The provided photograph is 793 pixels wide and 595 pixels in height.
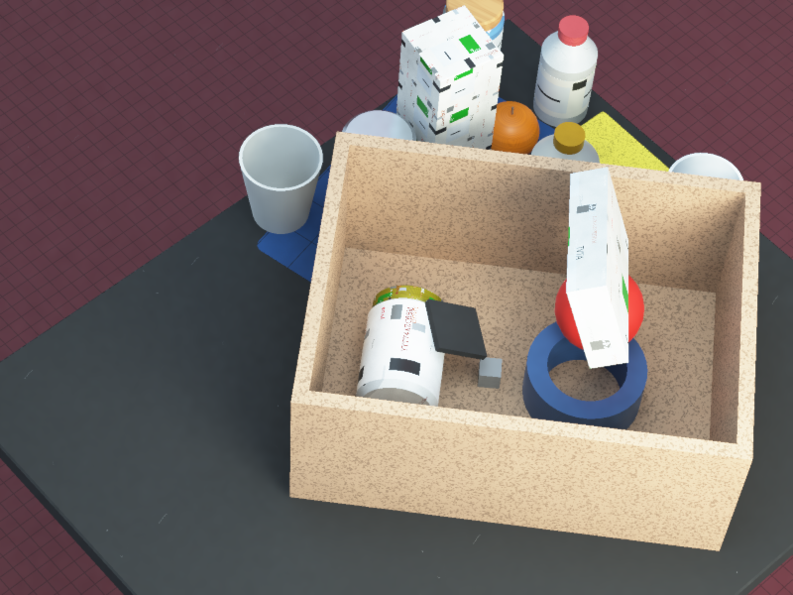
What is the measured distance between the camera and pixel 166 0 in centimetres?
318.9

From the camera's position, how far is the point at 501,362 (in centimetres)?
209.0

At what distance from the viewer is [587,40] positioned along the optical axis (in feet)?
7.248

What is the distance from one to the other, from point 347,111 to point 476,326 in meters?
1.071

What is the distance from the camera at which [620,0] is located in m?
3.229

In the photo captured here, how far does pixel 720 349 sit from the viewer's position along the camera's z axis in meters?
2.080

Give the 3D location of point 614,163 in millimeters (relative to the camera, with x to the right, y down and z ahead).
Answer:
(221, -137, 2219)

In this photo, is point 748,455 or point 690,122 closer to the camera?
point 748,455

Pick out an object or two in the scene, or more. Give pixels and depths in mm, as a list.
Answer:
- block (490, 373): 2082 mm
- tile (455, 329): 2051 mm

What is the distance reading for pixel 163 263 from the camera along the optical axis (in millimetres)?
2165

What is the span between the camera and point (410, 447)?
6.313ft

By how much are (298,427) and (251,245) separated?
1.041ft

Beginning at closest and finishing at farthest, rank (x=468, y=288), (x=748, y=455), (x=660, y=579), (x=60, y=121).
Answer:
(x=748, y=455), (x=660, y=579), (x=468, y=288), (x=60, y=121)

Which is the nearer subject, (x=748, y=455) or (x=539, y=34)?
(x=748, y=455)

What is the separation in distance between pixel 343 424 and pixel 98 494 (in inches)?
10.43

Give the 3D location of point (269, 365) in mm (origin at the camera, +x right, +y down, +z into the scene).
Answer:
(-123, 65, 2105)

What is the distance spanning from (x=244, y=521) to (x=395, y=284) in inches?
11.80

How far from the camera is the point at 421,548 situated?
6.568 ft
